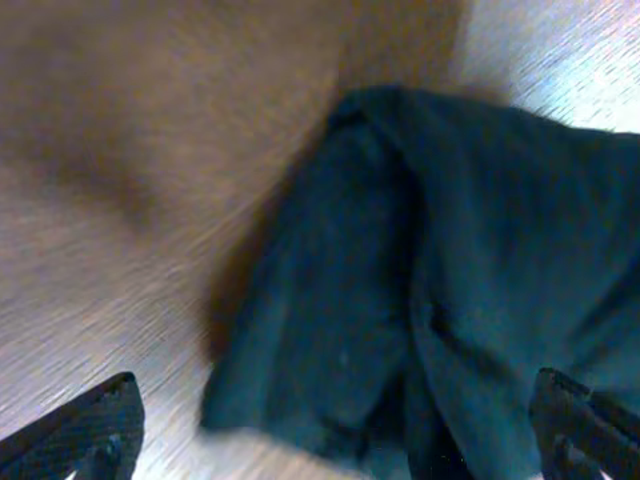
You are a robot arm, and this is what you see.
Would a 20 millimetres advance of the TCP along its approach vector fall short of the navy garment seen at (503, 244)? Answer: yes
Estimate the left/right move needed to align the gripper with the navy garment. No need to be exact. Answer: right by 55 millimetres
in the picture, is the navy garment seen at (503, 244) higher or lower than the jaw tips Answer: higher
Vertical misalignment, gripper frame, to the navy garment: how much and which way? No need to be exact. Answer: up by 8 millimetres
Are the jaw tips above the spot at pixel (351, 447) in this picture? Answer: yes
